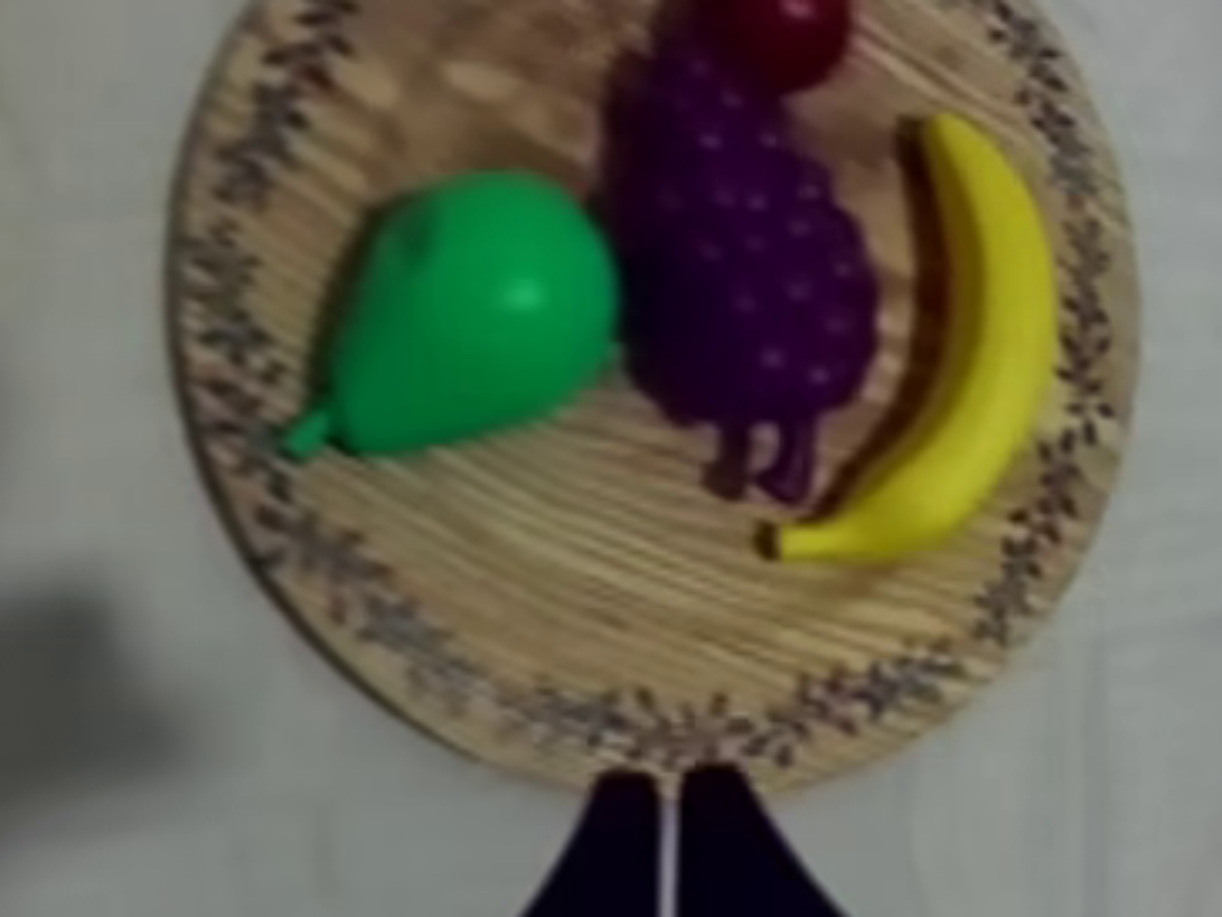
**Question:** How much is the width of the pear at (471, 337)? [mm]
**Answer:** 77

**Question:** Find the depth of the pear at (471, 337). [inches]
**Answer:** 12.7

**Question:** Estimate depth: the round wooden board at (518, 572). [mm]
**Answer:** 379

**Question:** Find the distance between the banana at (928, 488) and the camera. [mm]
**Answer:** 394

